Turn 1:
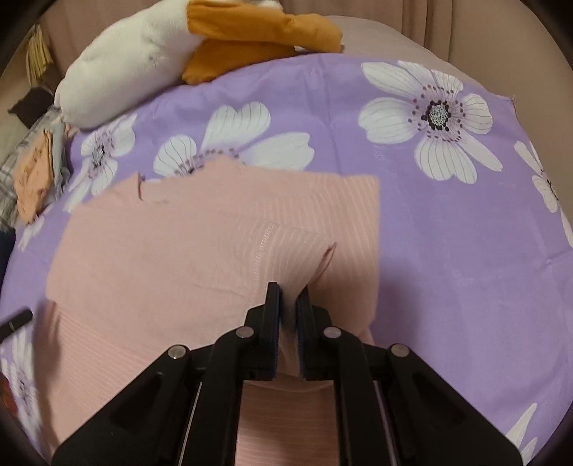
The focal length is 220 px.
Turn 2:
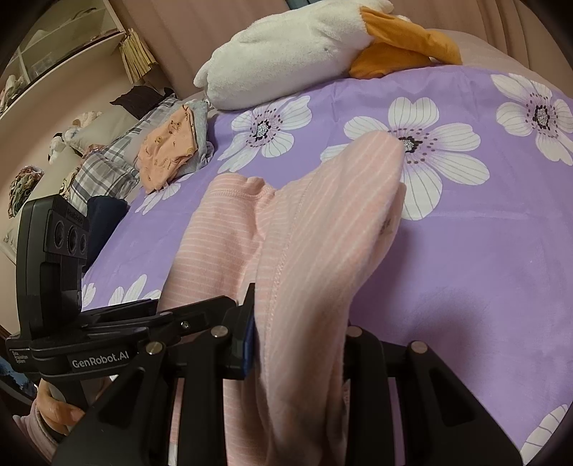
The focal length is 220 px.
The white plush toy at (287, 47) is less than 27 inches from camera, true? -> Yes.
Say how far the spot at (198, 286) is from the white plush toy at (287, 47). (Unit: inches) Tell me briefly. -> Close to 16.2 inches.
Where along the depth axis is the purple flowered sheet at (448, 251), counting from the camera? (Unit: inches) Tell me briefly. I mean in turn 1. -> Around 5.5 inches.
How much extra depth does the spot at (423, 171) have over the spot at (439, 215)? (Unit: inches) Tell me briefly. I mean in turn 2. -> I'd say 1.5 inches.
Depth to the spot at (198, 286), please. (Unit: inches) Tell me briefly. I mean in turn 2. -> Estimated at 5.7 inches.
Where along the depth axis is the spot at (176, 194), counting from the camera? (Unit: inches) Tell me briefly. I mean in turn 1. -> Somewhere near 8.1 inches.
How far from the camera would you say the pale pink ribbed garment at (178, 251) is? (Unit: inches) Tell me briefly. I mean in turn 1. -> Around 6.6 inches.
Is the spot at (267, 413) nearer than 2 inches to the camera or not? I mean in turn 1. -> No.
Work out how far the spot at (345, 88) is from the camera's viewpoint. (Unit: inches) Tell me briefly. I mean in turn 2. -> About 12.7 inches from the camera.
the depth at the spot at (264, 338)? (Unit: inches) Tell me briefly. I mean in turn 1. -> It's about 3.0 inches away.
